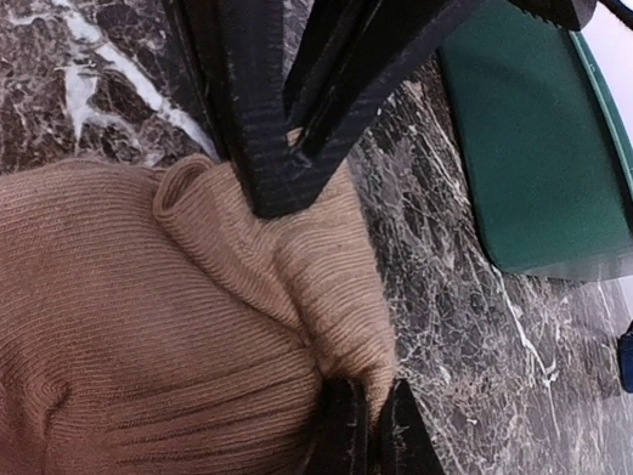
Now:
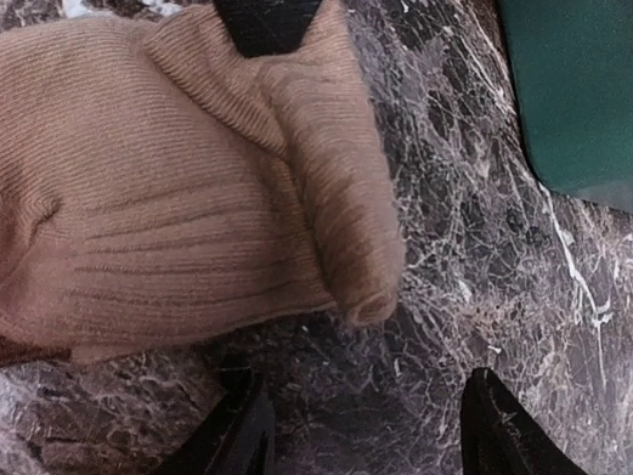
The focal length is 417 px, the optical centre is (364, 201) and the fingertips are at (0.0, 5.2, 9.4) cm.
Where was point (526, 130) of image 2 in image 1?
[481, 219]
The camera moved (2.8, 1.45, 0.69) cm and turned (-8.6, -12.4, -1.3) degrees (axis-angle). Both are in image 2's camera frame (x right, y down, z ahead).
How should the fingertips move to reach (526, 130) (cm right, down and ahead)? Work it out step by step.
Same point in image 1: (481, 219)
Lens distortion: too large to triangulate
Depth ~ 18.3 cm
Right of the camera ~ 7.6 cm
Down from the camera ~ -3.3 cm
Offset = (right, down, depth) - fingertips = (7.6, -3.3, 18.3) - (0.0, 5.2, 9.4) = (7.6, -8.5, 8.9) cm
Between the fingers? no
